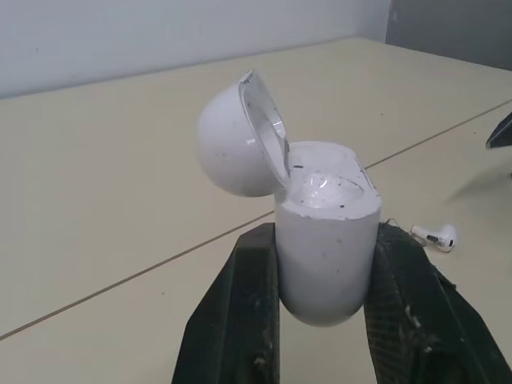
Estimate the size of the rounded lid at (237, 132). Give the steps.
True span ≈ 2.1 cm
Opposite edges: (220, 92), (263, 195)
Span in pixels = √((263 - 220)² + (195 - 92)²) = 112 px
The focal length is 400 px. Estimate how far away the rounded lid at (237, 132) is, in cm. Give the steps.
Distance = focal length × true span / span in pixels = 400 × 2.1 / 112 = 7.5 cm
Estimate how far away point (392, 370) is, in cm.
6.8
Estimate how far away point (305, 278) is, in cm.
7.6
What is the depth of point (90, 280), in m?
0.23
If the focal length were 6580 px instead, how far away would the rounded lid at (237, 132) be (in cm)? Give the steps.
Distance = focal length × true span / span in pixels = 6580 × 2.1 / 112 = 123.4 cm
